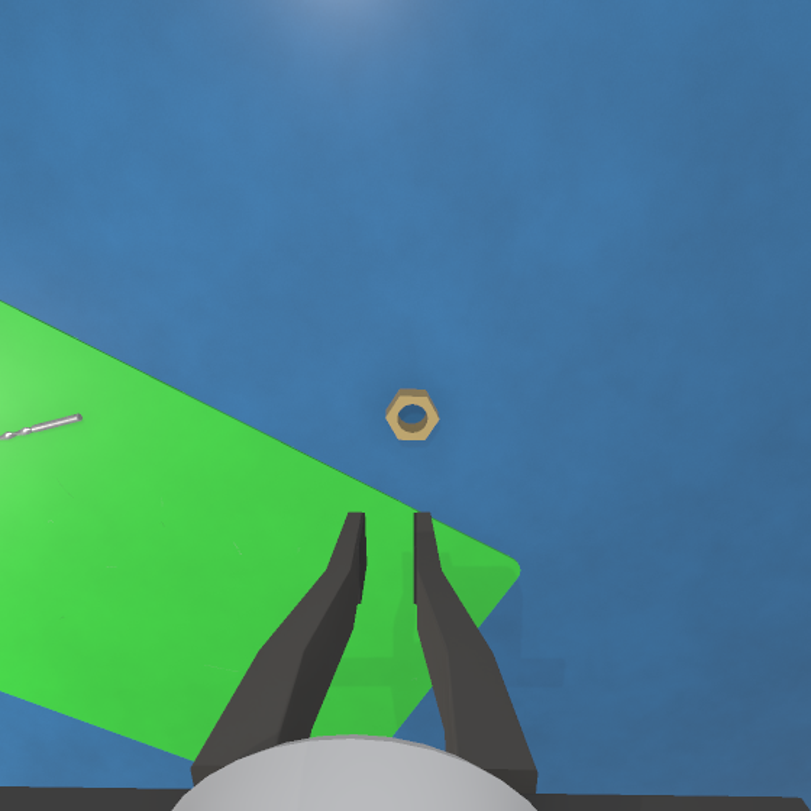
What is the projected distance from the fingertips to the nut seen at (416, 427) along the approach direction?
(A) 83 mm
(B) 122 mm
B
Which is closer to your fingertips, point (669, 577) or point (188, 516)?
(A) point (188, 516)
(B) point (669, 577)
A
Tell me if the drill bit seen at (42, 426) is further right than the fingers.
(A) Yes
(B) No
B
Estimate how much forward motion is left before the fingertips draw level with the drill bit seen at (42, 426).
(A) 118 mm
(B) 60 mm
A
